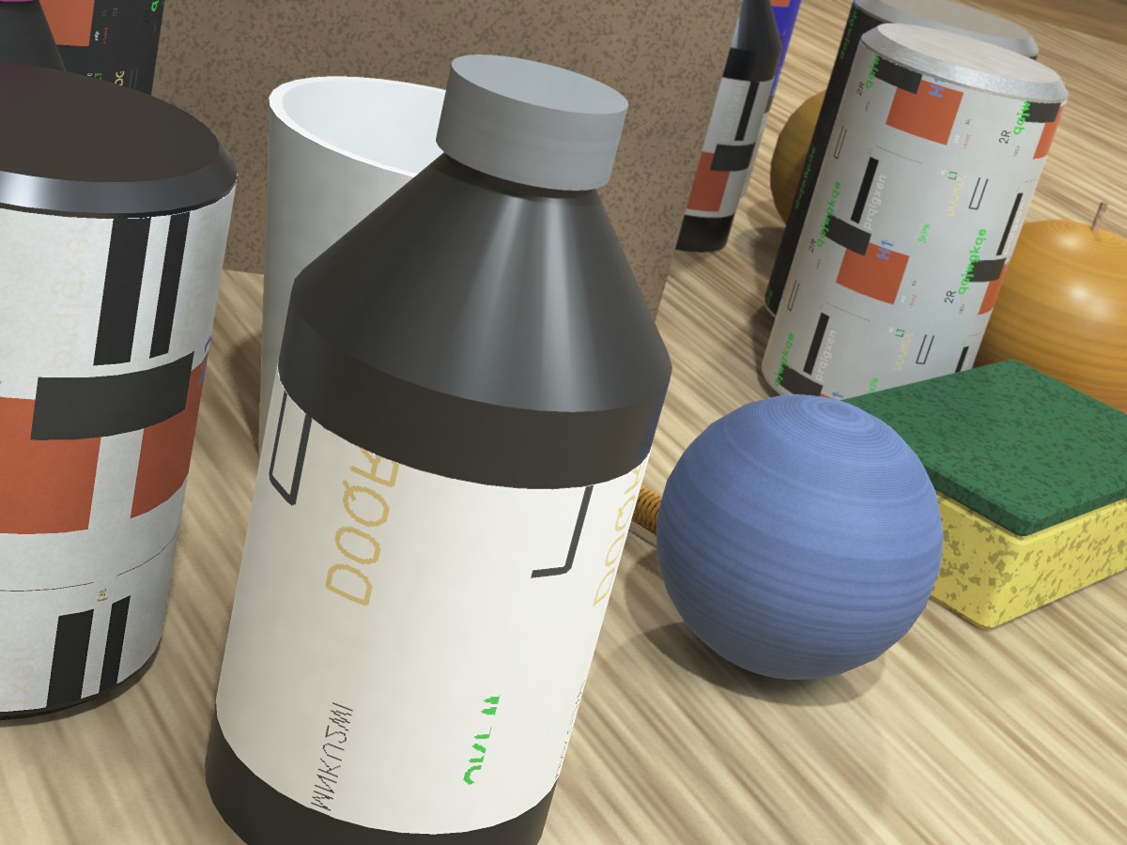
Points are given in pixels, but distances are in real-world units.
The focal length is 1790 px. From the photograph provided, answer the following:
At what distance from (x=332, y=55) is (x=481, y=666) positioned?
0.990ft

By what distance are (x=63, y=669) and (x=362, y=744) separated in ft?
0.225

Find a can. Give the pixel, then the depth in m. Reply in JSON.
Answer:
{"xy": [912, 213], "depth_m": 0.542}

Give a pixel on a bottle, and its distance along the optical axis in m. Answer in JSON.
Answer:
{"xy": [443, 488], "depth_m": 0.288}

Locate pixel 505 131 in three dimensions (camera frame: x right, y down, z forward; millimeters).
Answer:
(-9, -46, 284)

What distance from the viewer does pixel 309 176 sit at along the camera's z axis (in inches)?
16.22

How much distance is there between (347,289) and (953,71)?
11.40 inches

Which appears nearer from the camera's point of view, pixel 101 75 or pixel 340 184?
pixel 340 184

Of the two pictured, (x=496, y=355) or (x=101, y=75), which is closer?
(x=496, y=355)

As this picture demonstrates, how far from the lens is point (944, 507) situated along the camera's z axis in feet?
1.554

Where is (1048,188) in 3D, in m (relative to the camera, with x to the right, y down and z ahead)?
(0.261, -0.126, 0.963)

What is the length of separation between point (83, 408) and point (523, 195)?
0.293 feet

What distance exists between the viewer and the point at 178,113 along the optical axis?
0.347 metres

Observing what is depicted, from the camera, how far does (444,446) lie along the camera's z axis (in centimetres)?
28.5

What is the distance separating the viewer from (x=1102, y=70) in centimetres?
136.7

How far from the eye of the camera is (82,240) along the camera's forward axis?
301 millimetres

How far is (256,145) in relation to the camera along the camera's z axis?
0.563 metres

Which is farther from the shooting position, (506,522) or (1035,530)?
(1035,530)

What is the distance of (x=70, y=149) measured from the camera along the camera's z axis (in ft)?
1.027
